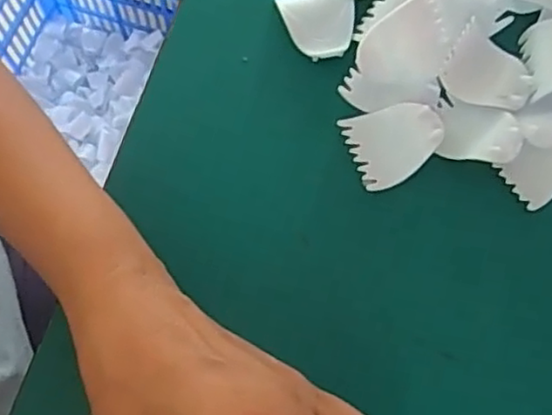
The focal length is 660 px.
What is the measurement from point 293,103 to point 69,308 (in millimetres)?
152

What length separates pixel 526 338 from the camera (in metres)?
0.306

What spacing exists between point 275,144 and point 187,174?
0.153 feet

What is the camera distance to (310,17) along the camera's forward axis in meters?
0.349

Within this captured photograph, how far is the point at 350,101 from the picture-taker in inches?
13.32

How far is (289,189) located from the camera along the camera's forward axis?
1.081ft

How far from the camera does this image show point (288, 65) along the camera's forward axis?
347 millimetres

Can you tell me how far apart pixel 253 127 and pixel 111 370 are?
0.150m

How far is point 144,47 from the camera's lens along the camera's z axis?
1092 mm

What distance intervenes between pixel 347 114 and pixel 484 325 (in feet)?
0.396

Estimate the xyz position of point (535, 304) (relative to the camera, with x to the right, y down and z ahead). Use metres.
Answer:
(0.119, 0.045, 0.311)

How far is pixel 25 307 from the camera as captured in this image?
0.412m

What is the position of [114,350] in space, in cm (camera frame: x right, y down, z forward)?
(-6.0, 5.3, 24.1)

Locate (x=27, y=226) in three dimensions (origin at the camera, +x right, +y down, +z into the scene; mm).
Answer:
(-103, 8, 271)

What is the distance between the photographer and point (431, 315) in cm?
31.0

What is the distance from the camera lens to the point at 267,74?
1.139ft
